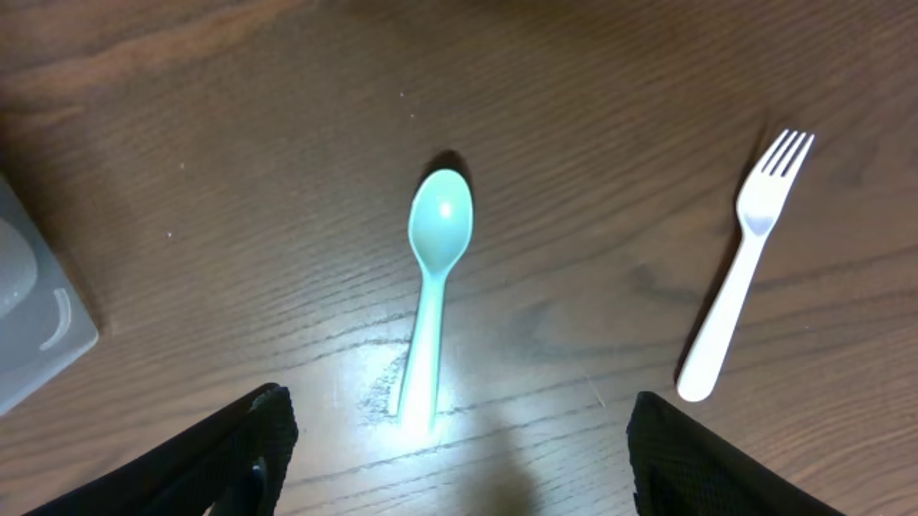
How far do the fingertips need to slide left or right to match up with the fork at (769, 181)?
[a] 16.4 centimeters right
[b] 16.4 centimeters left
a
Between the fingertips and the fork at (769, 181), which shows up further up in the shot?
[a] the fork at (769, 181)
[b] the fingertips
a
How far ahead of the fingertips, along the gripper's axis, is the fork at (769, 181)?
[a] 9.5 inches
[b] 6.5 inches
b
